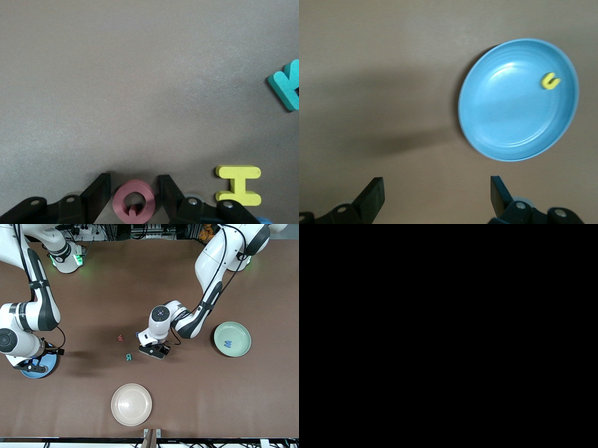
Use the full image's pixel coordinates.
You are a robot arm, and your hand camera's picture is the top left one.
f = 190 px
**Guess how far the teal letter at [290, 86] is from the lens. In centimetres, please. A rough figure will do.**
15 centimetres

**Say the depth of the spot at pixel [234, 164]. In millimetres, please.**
151 millimetres

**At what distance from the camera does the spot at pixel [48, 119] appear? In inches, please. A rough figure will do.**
6 inches

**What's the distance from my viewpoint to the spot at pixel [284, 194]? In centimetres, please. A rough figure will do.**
15 centimetres

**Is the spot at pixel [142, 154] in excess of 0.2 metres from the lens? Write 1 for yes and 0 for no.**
0

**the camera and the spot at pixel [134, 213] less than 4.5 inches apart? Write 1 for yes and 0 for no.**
0

